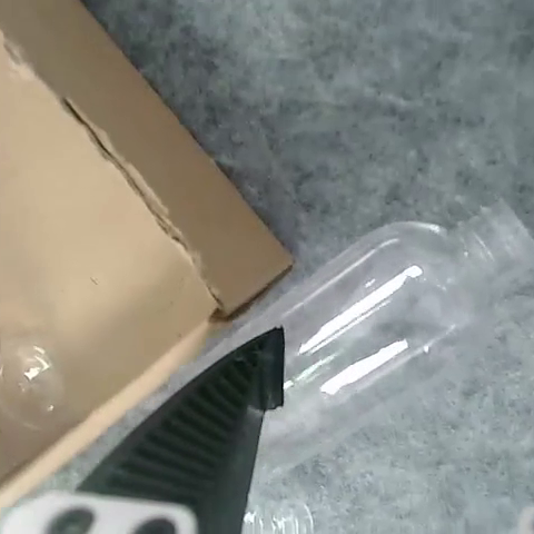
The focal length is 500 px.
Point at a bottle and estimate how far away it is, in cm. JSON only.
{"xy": [382, 308], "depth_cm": 15.8}
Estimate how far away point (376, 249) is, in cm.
15.4
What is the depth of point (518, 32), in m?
0.133
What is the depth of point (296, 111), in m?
0.151
